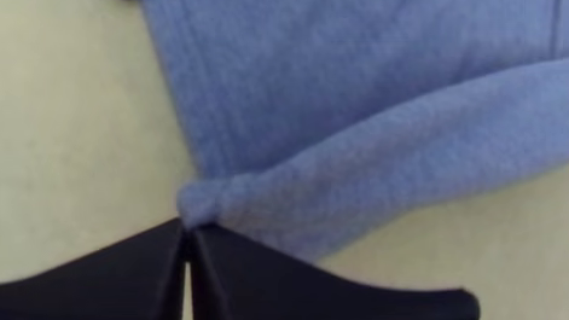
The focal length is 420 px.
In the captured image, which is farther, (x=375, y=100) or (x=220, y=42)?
(x=375, y=100)

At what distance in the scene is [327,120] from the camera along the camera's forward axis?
0.692ft

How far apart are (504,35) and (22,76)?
0.996 ft

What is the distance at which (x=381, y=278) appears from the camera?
0.714 feet

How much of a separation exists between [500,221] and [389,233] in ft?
0.299

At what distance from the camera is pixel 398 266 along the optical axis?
0.727 feet

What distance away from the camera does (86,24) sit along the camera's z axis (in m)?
0.180

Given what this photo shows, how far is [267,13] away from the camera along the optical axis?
0.205 metres

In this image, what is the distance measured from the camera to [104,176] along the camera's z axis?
0.586ft

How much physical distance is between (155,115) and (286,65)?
70 mm

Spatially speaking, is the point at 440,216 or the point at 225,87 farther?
the point at 440,216

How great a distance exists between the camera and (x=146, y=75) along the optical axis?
0.615ft

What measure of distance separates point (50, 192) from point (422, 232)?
0.644 feet

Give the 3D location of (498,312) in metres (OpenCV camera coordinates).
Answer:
(0.151, 0.104, 0.246)

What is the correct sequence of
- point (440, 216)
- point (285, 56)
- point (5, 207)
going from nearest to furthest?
1. point (5, 207)
2. point (285, 56)
3. point (440, 216)

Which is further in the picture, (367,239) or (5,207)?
(367,239)

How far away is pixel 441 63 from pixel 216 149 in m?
0.145

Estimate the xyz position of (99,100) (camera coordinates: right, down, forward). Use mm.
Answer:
(-86, -27, 180)

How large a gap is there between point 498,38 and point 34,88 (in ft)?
0.949

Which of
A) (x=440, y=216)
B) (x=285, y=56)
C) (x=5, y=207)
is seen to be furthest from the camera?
(x=440, y=216)

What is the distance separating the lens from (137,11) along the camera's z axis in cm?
18.8

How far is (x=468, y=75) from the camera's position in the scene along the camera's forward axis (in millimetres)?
244

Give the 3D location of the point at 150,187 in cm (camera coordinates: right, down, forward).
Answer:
(-6.1, 1.3, 18.5)
